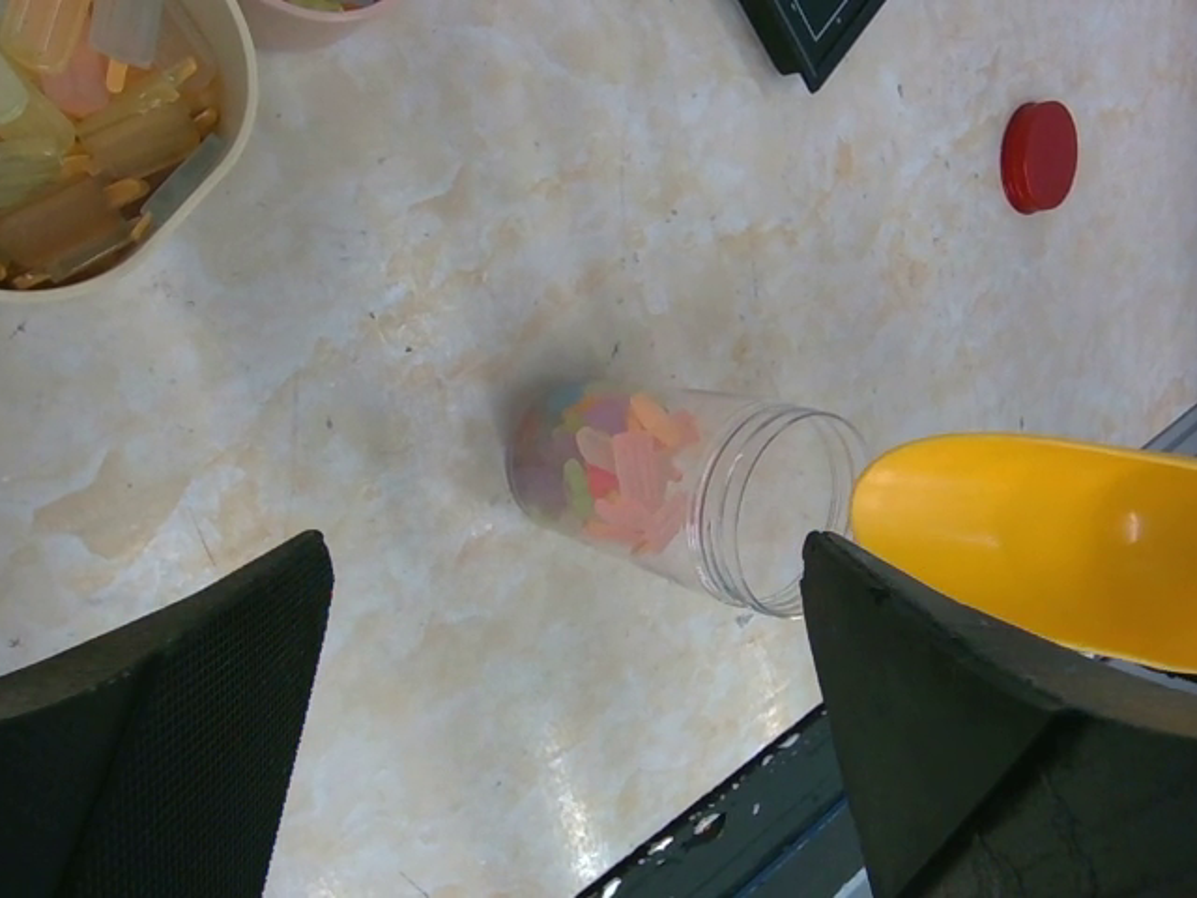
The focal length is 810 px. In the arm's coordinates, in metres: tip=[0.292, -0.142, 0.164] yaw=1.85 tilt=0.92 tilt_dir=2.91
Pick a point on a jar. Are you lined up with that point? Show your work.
Jar: at (689, 477)
Going straight down, the gripper lands at: (327, 468)
Gap right in the image ≈ 0.077 m
Gap up in the image ≈ 0.003 m
Image right, in the arm's axes = (cos(yaw), sin(yaw)) = (cos(1.85), sin(1.85)) = (-0.276, 0.961)
Image up, in the arm's axes = (-sin(yaw), cos(yaw)) = (-0.961, -0.276)
Move = gap right · image right + gap up · image up = 0.077 · (-0.276, 0.961) + 0.003 · (-0.961, -0.276) = (-0.024, 0.073) m
New position = tip + move = (0.292, -0.142) + (-0.024, 0.073) = (0.268, -0.069) m
Distance to move = √((-0.024)² + 0.073²) = 0.077 m
Lined up (within 0.02 m)? 0.077 ≥ 0.02, so no
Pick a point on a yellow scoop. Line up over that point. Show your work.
Yellow scoop: at (1139, 552)
Going straight down, the gripper lands at: (327, 468)
Gap right in the image ≈ 0.172 m
Gap up in the image ≈ -0.016 m
Image right, in the arm's axes = (cos(yaw), sin(yaw)) = (cos(1.85), sin(1.85)) = (-0.276, 0.961)
Image up, in the arm's axes = (-sin(yaw), cos(yaw)) = (-0.961, -0.276)
Move = gap right · image right + gap up · image up = 0.172 · (-0.276, 0.961) + (-0.016) · (-0.961, -0.276) = (-0.032, 0.170) m
New position = tip + move = (0.292, -0.142) + (-0.032, 0.170) = (0.260, 0.028) m
Distance to move = √((-0.032)² + 0.170²) = 0.173 m
Lined up before the move (within 0.02 m)? 0.173 ≥ 0.02, so no
